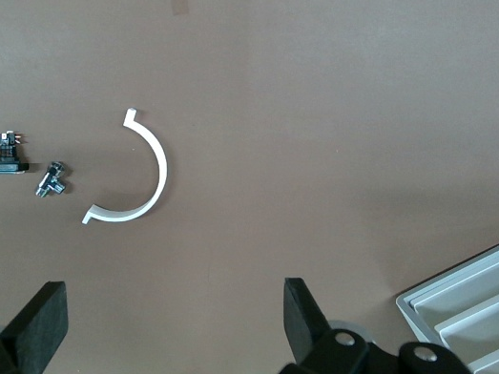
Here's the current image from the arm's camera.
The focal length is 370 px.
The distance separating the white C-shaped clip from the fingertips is 44 cm.
